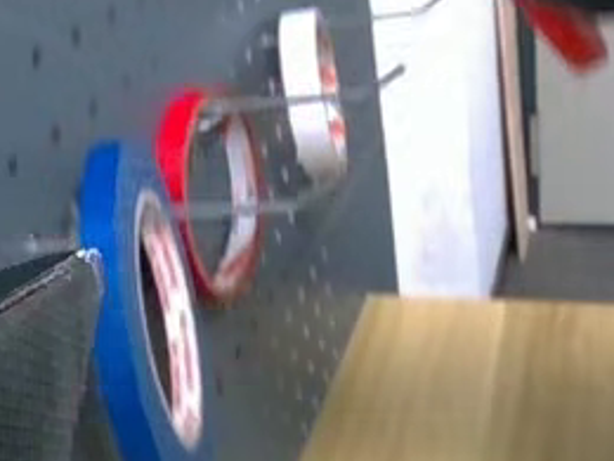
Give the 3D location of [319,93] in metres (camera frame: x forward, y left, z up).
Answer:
(0.474, -0.007, 0.070)

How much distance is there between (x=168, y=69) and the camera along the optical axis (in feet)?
1.217

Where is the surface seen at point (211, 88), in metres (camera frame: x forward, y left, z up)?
(0.415, 0.042, 0.063)

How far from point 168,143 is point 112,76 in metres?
0.040

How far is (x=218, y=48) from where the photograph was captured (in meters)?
0.422

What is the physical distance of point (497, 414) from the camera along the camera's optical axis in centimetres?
52.9

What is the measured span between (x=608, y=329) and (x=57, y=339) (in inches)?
21.58

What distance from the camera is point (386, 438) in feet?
1.698

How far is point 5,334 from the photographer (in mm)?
80

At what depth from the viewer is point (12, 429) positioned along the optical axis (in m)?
0.081

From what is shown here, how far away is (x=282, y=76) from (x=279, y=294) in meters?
0.119

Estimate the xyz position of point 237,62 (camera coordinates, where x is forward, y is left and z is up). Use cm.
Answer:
(44.7, 3.3, 8.0)

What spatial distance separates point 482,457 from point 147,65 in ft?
0.919

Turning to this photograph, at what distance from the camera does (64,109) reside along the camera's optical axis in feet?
0.971

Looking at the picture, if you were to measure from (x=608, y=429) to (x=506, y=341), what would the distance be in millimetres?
101

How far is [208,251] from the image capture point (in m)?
0.408

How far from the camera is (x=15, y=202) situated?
10.69 inches
